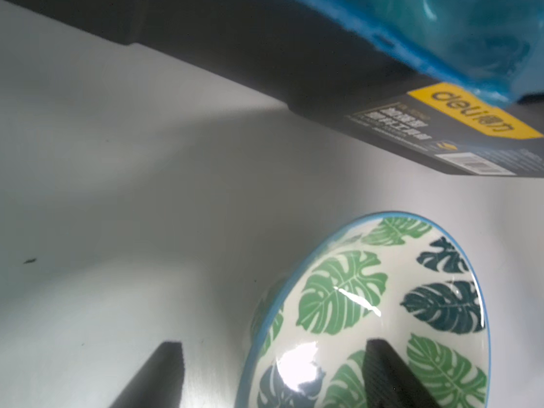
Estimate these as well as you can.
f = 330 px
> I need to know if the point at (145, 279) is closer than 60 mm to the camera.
no
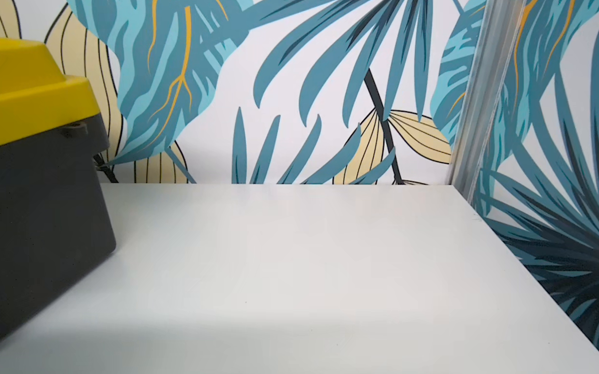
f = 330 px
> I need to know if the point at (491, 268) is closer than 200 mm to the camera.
no
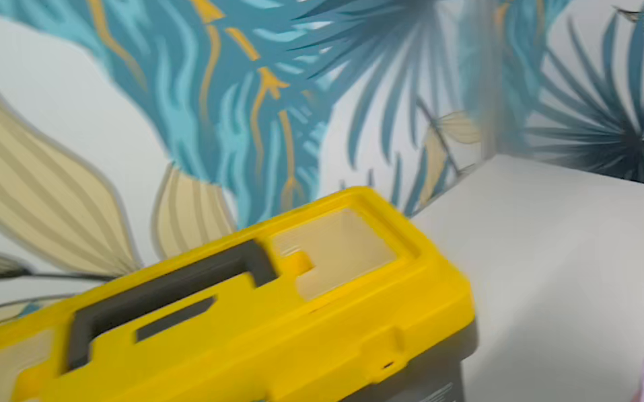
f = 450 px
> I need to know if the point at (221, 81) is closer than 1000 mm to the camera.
yes
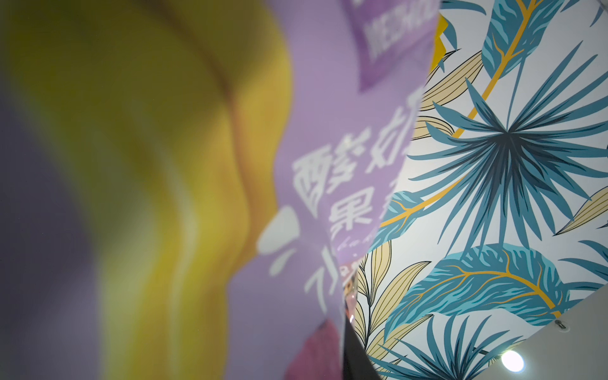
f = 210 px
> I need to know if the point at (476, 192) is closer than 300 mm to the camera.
no
